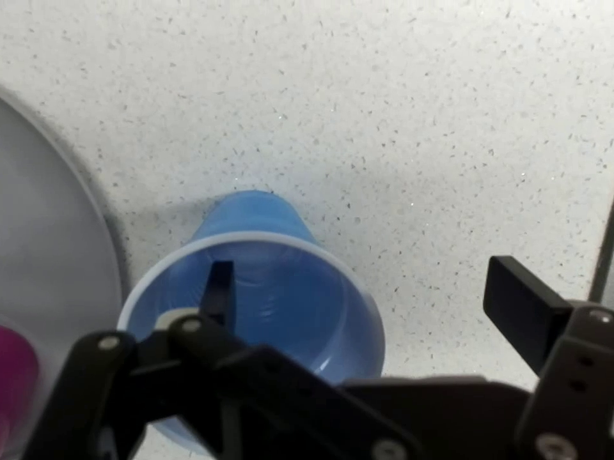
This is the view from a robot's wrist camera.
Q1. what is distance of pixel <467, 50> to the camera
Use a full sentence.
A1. Pixel <467, 50> sits 25.0 cm from the camera.

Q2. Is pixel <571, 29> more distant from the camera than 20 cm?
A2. Yes.

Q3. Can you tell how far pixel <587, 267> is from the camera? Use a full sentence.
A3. The photo places pixel <587, 267> at a depth of 29.7 cm.

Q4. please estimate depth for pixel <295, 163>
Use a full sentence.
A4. Pixel <295, 163> has a depth from the camera of 25.9 cm.

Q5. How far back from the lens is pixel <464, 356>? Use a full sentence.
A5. The range from the camera to pixel <464, 356> is 30.9 cm.

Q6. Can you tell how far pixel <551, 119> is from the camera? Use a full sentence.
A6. The photo places pixel <551, 119> at a depth of 26.5 cm.

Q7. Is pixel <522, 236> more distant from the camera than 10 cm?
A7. Yes.

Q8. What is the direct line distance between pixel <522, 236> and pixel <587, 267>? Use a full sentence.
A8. The actual distance between pixel <522, 236> and pixel <587, 267> is close to 4.8 cm.

